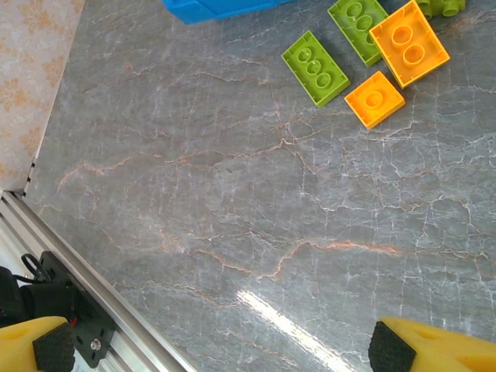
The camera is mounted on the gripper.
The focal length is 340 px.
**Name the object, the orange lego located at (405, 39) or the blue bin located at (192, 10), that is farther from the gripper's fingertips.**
the blue bin

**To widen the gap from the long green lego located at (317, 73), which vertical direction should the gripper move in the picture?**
down

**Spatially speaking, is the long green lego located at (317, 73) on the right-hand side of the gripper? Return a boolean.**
true

